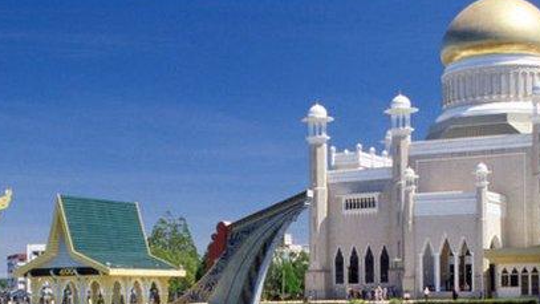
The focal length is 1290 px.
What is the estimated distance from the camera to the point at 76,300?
97.0 feet

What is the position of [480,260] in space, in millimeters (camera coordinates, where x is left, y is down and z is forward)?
(-8310, 4280, 51143)

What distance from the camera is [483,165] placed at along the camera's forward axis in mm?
52302

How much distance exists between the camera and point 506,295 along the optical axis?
5016cm

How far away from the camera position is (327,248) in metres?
56.9

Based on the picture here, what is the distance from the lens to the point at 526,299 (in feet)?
144

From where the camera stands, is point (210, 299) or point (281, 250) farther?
point (281, 250)

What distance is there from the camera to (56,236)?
2800cm

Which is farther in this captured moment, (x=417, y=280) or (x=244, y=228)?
(x=417, y=280)

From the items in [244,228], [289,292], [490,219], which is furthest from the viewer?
[289,292]

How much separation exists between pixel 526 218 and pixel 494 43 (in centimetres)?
905

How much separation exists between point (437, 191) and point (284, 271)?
41.0ft

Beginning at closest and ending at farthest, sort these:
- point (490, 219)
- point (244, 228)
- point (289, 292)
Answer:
point (244, 228)
point (490, 219)
point (289, 292)

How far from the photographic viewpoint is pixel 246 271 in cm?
2463

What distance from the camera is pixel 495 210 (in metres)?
52.8

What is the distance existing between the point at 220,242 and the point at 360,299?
2851 cm

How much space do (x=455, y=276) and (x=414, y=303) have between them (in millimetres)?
6516

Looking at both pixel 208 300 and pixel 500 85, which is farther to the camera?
pixel 500 85

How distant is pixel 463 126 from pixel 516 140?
13.3 feet

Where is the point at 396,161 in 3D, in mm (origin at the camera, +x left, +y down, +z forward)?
(-5383, 395, 55273)

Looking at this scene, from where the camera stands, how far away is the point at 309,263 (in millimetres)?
57498

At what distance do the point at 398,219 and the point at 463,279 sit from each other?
149 inches

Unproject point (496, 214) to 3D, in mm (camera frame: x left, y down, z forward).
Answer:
(-9261, 2541, 52916)
